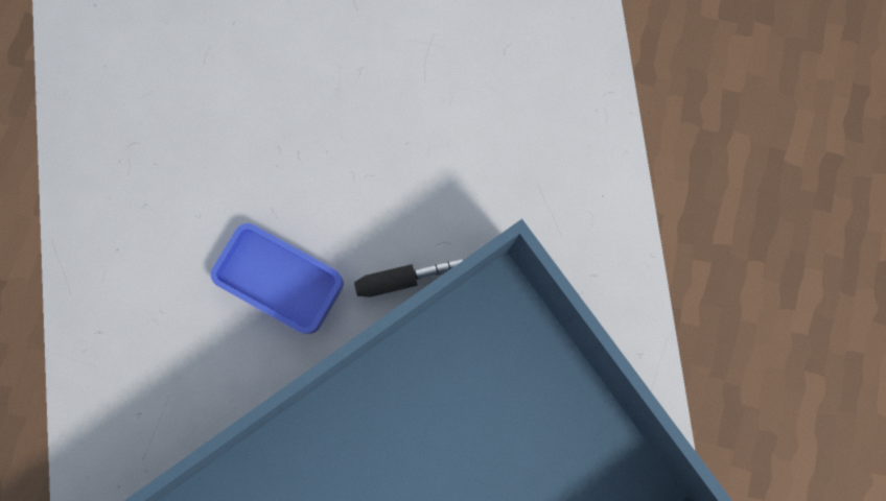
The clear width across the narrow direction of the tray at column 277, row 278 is 0.03 metres.
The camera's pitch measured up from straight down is 9°.
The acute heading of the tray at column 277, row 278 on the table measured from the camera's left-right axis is 29°.
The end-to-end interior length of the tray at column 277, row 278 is 0.06 metres.
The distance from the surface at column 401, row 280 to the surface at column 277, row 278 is 0.07 metres.
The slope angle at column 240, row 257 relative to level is 1°.
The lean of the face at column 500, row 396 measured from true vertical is 90°.
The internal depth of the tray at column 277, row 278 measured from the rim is 0.01 metres.
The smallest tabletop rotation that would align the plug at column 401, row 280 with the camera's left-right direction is 14°.
